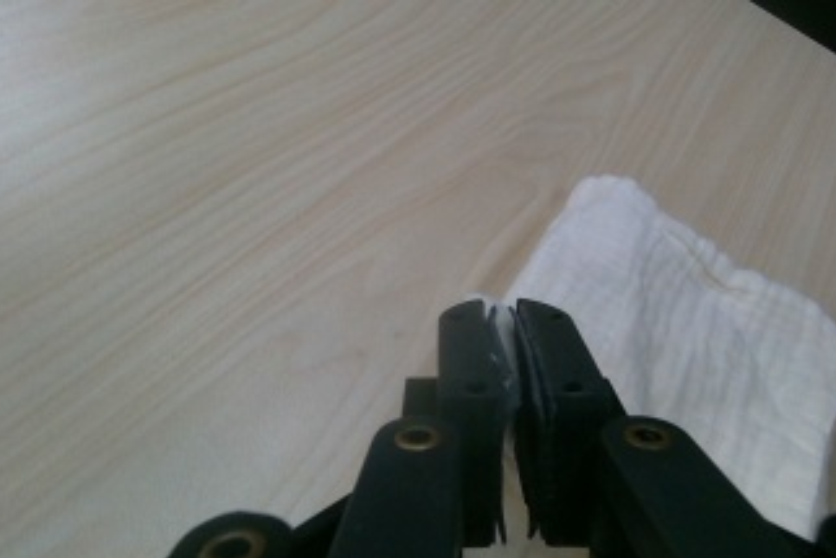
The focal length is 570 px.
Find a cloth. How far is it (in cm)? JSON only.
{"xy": [720, 351], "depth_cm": 21.1}
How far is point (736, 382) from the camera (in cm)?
20.5
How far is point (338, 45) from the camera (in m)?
0.26
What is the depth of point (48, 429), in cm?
14.9
